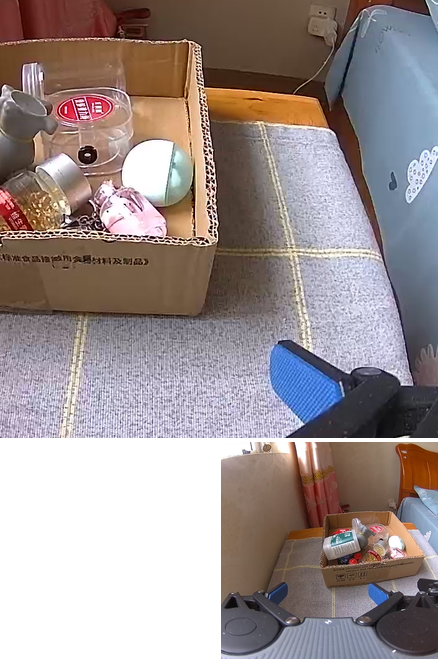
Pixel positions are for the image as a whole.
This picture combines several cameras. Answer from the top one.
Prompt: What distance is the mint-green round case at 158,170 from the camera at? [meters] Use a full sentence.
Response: The z-distance from the camera to the mint-green round case at 158,170 is 0.325 meters.

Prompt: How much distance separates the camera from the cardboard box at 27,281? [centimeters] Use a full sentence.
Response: The range from the camera to the cardboard box at 27,281 is 25.1 centimeters.

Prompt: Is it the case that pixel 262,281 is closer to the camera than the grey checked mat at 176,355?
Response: Nope

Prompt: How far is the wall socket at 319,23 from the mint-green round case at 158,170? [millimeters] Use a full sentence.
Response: Taking depth into account, the wall socket at 319,23 and the mint-green round case at 158,170 are 1217 millimeters apart.

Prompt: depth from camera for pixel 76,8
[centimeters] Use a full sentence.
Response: Pixel 76,8 lies at roughly 92.8 centimeters from the camera.

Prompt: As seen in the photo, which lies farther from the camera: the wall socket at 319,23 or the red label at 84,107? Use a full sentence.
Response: Of the wall socket at 319,23 and the red label at 84,107, the one sitting further away is the wall socket.

